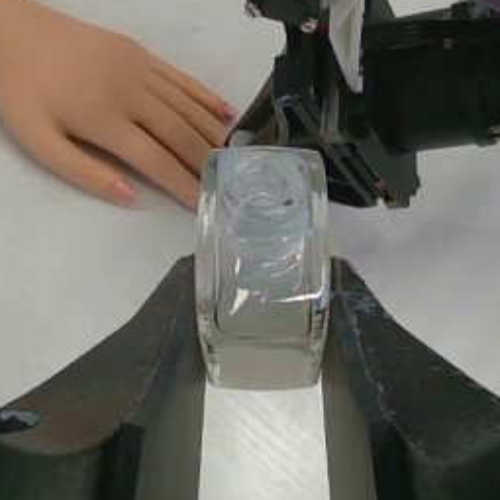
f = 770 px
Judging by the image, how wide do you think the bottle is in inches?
0.8 inches.
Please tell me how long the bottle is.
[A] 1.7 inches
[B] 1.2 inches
A
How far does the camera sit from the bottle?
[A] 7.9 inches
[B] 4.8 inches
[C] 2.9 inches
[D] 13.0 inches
B
